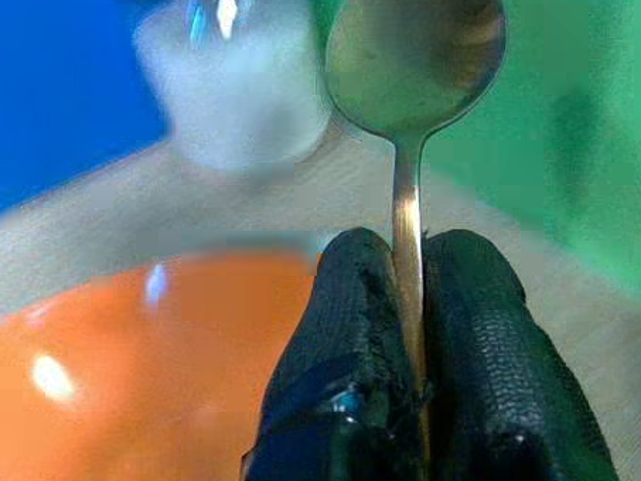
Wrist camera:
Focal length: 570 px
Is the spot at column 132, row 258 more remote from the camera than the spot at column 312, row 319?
Yes.
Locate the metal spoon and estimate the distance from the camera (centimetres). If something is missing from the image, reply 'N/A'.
column 413, row 47, 12cm
